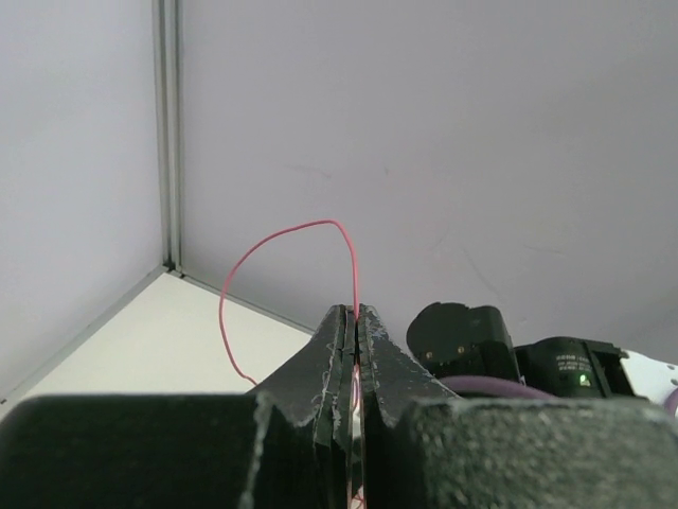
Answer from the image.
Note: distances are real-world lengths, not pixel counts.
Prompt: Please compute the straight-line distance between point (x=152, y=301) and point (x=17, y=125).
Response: about 39.6 cm

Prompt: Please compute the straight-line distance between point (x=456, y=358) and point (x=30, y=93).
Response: about 54.5 cm

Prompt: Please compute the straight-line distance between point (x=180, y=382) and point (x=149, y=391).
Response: about 4.6 cm

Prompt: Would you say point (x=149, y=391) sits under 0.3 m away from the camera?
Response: nope

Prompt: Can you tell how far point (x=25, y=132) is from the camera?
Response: about 54.6 cm

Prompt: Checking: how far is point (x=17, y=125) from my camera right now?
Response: about 53.3 cm

